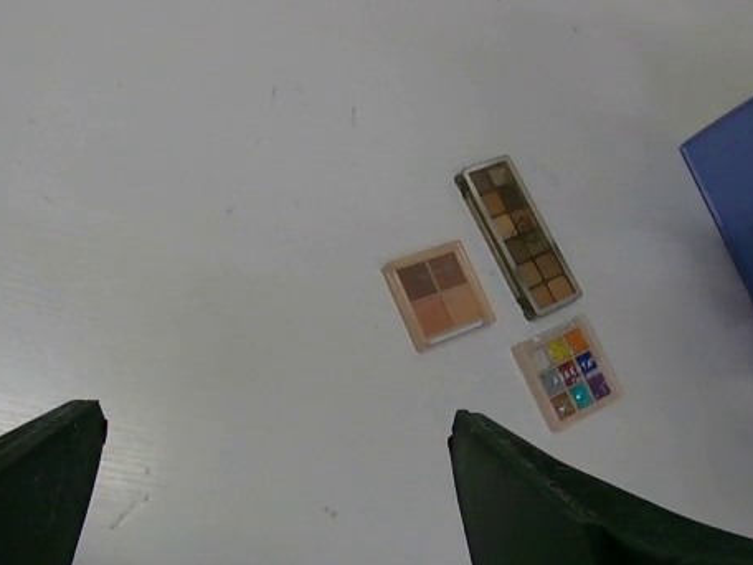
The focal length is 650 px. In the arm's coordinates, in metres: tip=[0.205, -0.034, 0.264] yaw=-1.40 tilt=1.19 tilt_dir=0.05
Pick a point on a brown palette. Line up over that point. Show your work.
Brown palette: at (436, 291)
Where the gripper would land: (157, 493)
Error right in the image ≈ 0.187 m
Error up in the image ≈ 0.148 m
Image right, in the arm's axes = (cos(yaw), sin(yaw)) = (cos(-1.40), sin(-1.40)) = (0.170, -0.985)
Image up, in the arm's axes = (-sin(yaw), cos(yaw)) = (0.985, 0.170)
Move = error right × image right + error up × image up = 0.187 × (0.170, -0.985) + 0.148 × (0.985, 0.170) = (0.178, -0.159) m
New position = tip + move = (0.205, -0.034) + (0.178, -0.159) = (0.383, -0.193) m
Length of the move = √(0.178² + (-0.159)²) = 0.239 m
Lined up to begin with (within 0.02 m)? 0.239 ≥ 0.02, so no
